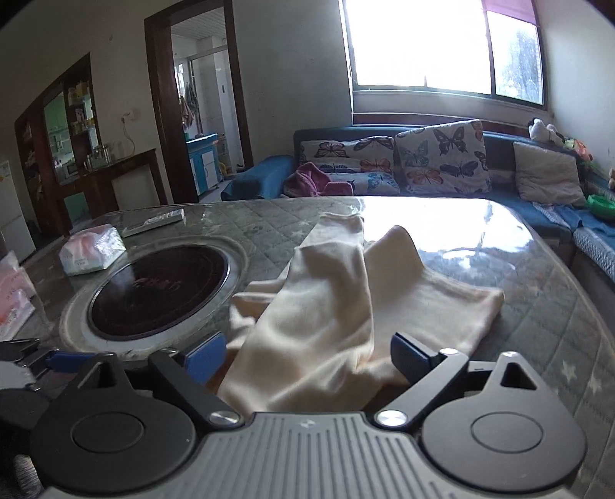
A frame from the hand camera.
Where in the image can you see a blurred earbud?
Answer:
I don't see the blurred earbud anywhere in the frame.
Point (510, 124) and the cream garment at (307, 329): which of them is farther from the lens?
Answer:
point (510, 124)
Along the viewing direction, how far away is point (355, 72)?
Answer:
2.21 m
